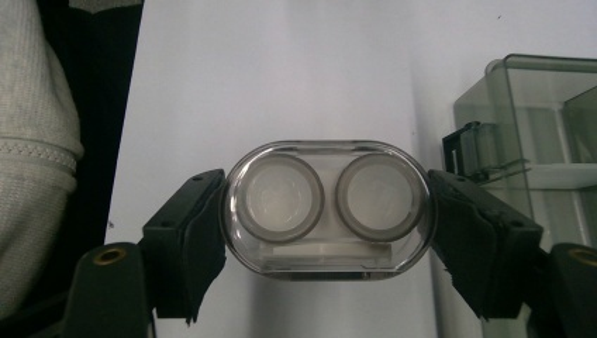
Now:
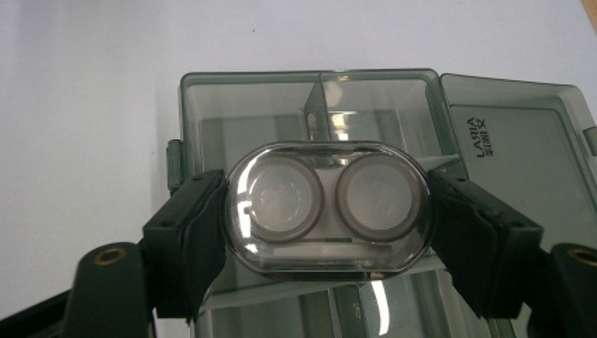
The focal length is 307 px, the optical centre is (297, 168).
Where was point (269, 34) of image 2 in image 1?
[514, 21]
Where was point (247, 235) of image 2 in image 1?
moved
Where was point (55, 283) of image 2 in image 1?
hidden
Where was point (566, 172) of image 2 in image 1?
out of view
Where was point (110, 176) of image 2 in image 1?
hidden
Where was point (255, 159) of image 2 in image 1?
moved
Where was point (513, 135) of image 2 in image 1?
out of view
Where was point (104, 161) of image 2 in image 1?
[369, 136]
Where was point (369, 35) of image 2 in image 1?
out of view
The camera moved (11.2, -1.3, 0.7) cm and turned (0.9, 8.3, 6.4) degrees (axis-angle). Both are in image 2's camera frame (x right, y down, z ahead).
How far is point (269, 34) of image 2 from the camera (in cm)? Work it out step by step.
Same point in image 1: (514, 21)
Lens distortion: small
Without the rotation = (514, 21) rotated by (-0.9, -8.3, -6.4) degrees = (437, 20)
Parallax in x = 437 − 269 = 168 px
Pixels from centre = 437 − 297 = 140 px
Depth = (focal length × move right − pixels from centre × move ahead) ÷ parallax = (307 × 11.2 − 140 × 0.7) ÷ 168 = (3438.4 − 98) ÷ 168 = 3340.4 ÷ 168 = 19.9 cm
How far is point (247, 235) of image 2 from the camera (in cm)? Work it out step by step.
Same point in image 1: it moved, so can't triangulate
Depth by eye ≈ 7.5 cm
